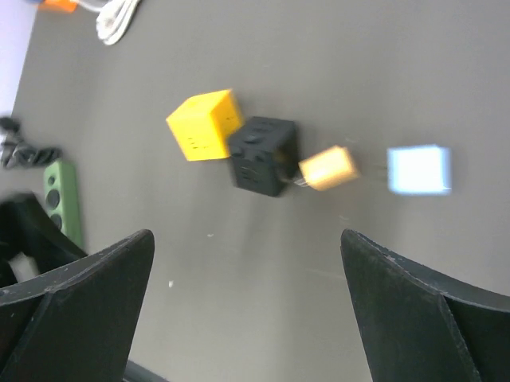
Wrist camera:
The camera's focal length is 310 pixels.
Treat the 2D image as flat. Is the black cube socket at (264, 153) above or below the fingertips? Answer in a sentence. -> In the 2D image, the black cube socket at (264, 153) is above the fingertips.
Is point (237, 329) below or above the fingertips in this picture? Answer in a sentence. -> In the picture, point (237, 329) is below the fingertips.
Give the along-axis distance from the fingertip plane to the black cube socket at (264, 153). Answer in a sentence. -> It's 13.7 centimeters.
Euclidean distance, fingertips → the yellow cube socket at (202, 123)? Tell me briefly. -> roughly 22.0 centimeters
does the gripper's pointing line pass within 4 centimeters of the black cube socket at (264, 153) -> Nope
